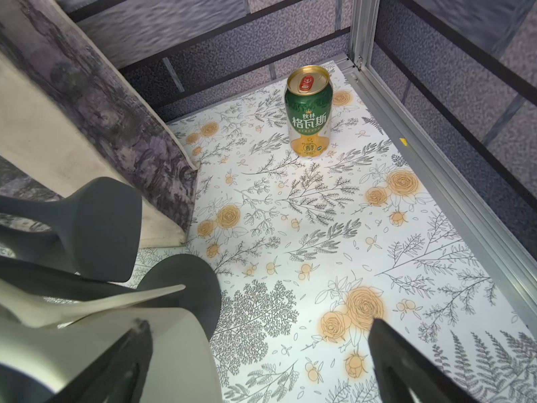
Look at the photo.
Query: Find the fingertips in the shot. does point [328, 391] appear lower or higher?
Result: lower
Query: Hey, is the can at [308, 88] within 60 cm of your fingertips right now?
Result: yes
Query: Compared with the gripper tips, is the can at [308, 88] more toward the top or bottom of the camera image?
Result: top
